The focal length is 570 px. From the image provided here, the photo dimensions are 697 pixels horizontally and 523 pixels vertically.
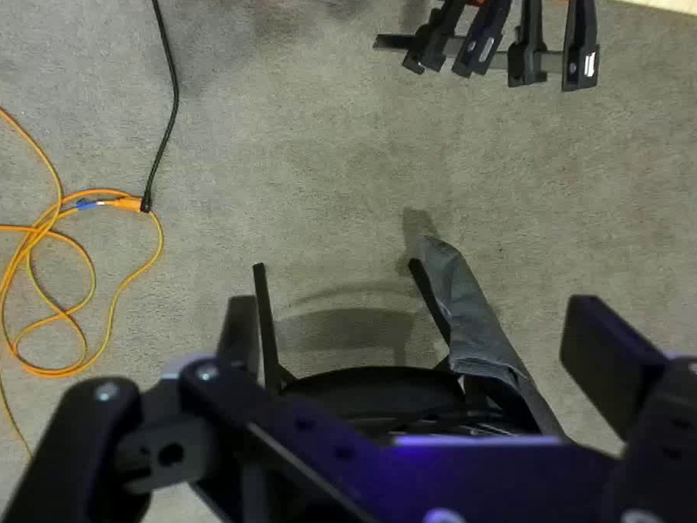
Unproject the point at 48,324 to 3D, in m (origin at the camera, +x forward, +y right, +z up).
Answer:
(1.319, -0.724, -0.152)

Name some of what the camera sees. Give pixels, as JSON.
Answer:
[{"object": "orange cord", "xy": [38, 230]}]

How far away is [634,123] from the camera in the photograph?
4.741 ft

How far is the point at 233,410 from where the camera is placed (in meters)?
0.10

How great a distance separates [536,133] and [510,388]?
2.414ft

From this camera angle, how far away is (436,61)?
52.5cm

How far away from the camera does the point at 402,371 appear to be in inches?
42.16

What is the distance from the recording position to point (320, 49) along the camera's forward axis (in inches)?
47.94

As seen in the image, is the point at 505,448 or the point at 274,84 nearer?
the point at 505,448

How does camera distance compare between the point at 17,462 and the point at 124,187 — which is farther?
the point at 17,462

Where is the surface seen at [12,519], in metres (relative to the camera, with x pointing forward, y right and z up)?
(0.076, -0.047, -0.036)

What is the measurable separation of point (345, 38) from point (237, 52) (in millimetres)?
234

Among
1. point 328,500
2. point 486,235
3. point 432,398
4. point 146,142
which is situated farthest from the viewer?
point 486,235

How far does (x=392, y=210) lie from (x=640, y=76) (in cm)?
66.3

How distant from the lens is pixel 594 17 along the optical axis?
46.3 cm

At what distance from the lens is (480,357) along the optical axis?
85.2 cm

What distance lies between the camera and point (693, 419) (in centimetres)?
9.7

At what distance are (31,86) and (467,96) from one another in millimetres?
946
